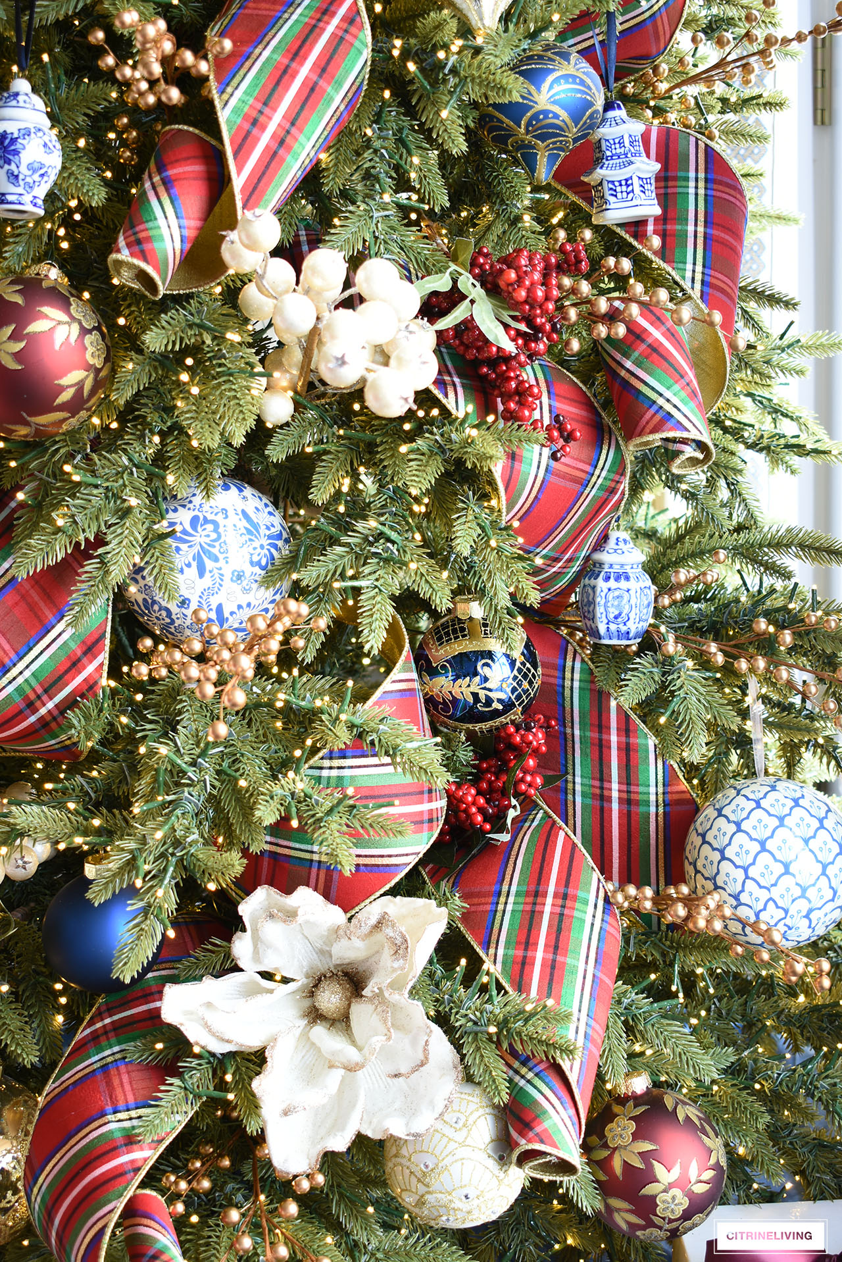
Q: At what distance from the camera does the blue and white pagoda ornament at <620, 151> appear? Measure in m.
A: ~0.863 m.
Q: Depth estimate for the navy ball ornament with gold design at <475, 672>, please. Measure in m.
A: ~0.882 m.
Q: The blue and white floral ball ornament at <215, 562> — depth? Measure in m.
A: ~0.799 m.
Q: Next, the distance between the navy ball ornament with gold design at <475, 672> and the red ball ornament at <655, 1164>. Measure in m.
A: ~0.349 m.
Q: What's the depth of point <62, 357> in this frame? Measure in m.
A: ~0.747 m.
